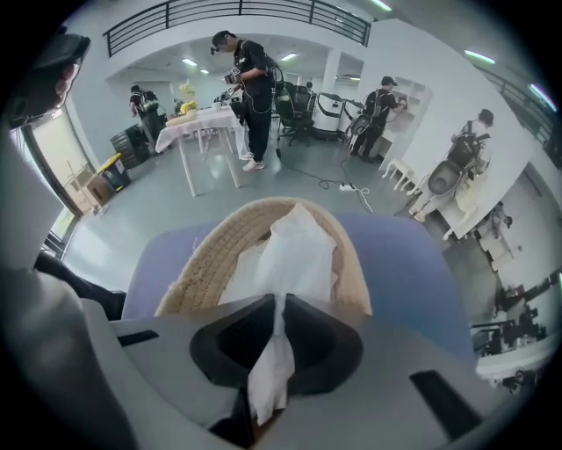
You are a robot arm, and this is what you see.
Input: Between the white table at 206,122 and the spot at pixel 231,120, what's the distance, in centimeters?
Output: 18 centimeters
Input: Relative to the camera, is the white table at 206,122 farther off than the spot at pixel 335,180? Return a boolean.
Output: false
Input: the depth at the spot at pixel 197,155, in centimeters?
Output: 192 centimeters
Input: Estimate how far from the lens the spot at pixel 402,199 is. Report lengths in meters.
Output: 1.62 meters
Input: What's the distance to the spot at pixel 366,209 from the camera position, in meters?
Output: 1.39 meters
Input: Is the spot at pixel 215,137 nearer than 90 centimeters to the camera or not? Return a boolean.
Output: false
